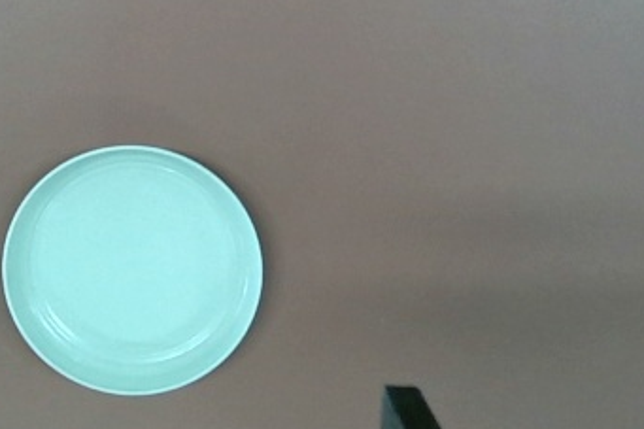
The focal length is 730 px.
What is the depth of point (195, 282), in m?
0.578
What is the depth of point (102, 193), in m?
0.569
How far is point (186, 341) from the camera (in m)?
0.583
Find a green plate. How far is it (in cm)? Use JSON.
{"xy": [133, 271], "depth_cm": 57.8}
